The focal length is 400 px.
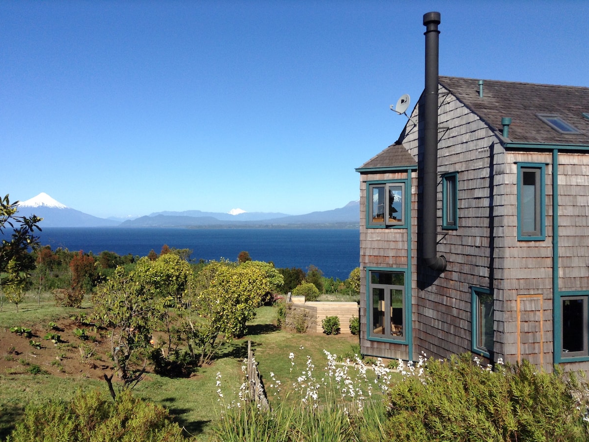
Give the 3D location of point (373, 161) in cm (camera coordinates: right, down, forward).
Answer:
(258, -194, 1310)

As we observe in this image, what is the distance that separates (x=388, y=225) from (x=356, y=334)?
8.33 metres

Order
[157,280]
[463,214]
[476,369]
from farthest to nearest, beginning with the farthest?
1. [157,280]
2. [463,214]
3. [476,369]

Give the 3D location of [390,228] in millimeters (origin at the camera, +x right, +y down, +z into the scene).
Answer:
(3013, 226, 12642)

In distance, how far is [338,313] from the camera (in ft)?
64.4

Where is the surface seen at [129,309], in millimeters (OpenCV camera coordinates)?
(-3582, 1921, 8748)

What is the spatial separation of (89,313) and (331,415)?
13.3 meters

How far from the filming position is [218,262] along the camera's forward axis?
24.3 m

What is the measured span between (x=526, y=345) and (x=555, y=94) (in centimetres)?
773

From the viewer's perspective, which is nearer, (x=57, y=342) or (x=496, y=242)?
(x=496, y=242)

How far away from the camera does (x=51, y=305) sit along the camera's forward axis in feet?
64.1

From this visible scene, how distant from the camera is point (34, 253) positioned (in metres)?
6.27

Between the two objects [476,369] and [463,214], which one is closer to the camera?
[476,369]

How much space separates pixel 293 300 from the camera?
83.2ft

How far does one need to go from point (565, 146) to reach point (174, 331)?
14.8 metres

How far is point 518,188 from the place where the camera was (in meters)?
9.07

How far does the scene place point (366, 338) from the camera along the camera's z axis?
42.1ft

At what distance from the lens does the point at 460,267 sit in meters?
10.6

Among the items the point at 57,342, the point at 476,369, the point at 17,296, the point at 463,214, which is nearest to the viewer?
the point at 476,369

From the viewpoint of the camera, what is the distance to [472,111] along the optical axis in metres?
10.3

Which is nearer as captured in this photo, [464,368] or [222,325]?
[464,368]

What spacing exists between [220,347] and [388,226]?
9.09m

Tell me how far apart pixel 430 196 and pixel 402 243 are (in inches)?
78.7
